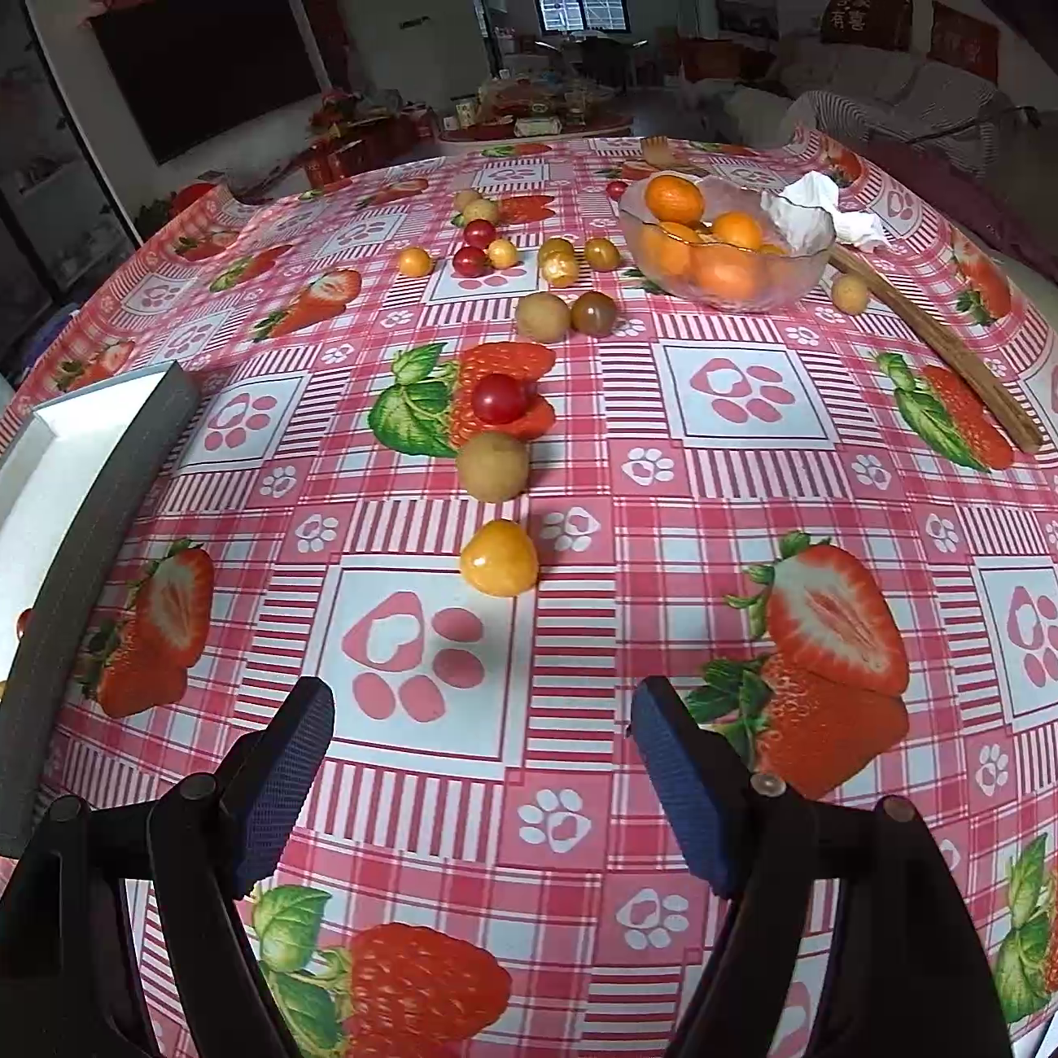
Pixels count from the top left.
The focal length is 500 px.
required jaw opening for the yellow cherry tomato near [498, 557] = 2.3 cm
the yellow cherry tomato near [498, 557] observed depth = 14.7 cm
